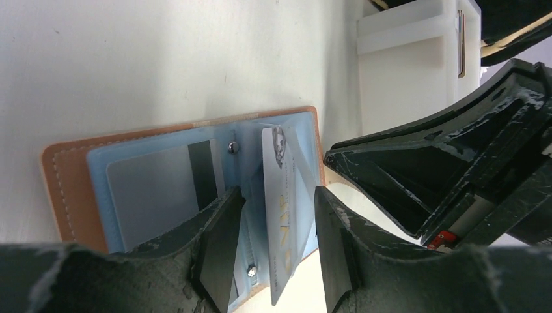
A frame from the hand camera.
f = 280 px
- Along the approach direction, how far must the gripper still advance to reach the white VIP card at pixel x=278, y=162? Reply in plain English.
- For the fingertips to be even with the white VIP card at pixel x=278, y=162, the arm must advance 1.6 cm.
